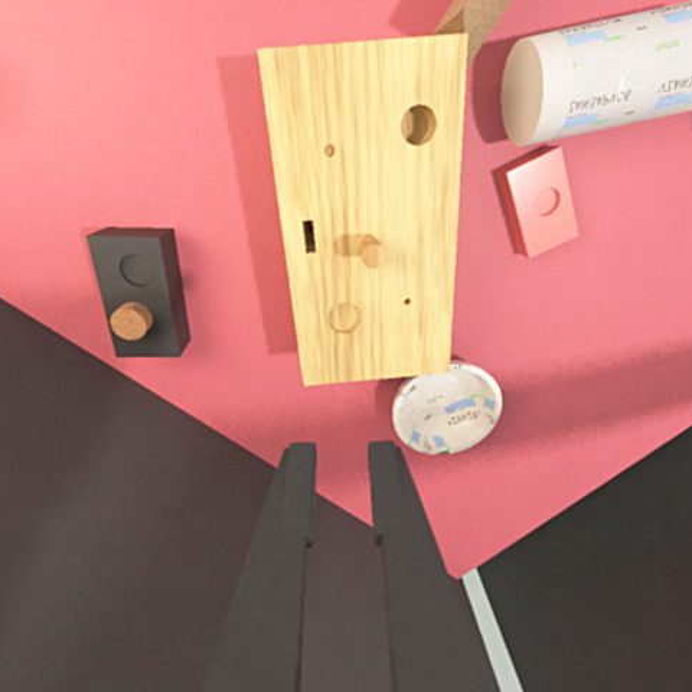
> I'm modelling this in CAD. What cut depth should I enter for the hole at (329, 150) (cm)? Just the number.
0.4
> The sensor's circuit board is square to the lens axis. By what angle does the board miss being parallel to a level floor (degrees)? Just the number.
27
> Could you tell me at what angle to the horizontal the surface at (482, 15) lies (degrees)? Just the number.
65
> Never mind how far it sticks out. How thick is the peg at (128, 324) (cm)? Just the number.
2.2
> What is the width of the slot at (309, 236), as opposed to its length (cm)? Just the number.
0.6
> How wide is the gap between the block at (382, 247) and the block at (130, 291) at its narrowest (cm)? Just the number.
7.7
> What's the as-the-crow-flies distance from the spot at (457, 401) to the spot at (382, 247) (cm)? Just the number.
18.8
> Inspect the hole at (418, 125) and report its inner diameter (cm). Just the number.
1.9
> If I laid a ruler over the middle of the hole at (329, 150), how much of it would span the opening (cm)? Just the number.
0.6
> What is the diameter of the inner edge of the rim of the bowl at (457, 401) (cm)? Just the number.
7.9
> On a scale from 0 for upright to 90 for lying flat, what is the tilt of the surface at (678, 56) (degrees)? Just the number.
86
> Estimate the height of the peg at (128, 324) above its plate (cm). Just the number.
1.2
